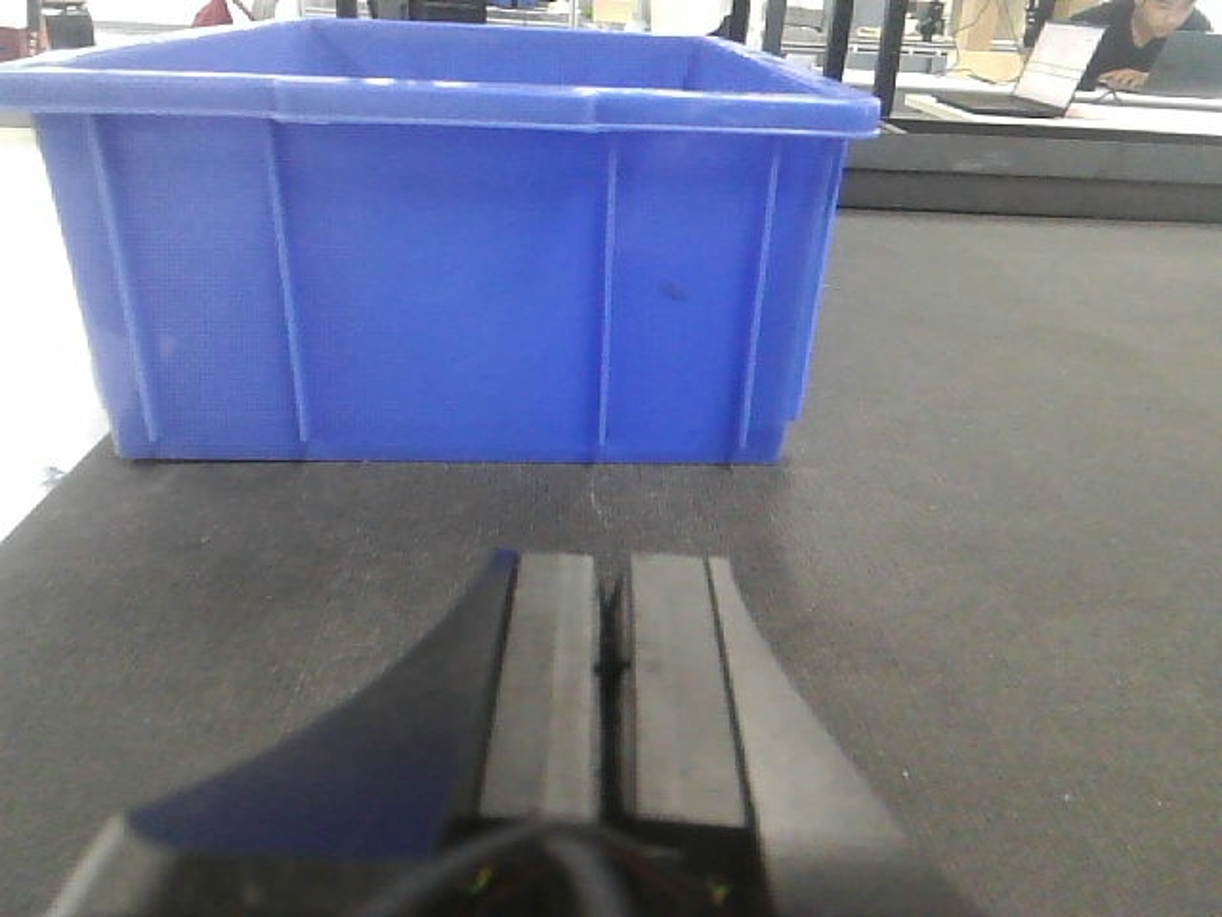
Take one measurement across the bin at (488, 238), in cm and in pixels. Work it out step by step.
Actual size ≈ 31.5 cm
Opposite edges: (64, 236), (830, 241)
Size in pixels = sqrt((830 - 64)^2 + (241 - 236)^2) = 766 px
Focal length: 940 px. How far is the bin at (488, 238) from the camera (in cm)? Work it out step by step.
Depth = focal length * actual size / size in pixels = 940 * 31.5 / 766 = 38.7 cm
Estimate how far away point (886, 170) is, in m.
0.984
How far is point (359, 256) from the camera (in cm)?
39.3
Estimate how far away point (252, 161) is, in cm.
37.1
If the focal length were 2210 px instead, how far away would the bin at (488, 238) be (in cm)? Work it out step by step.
Depth = focal length * actual size / size in pixels = 2210 * 31.5 / 766 = 90.9 cm
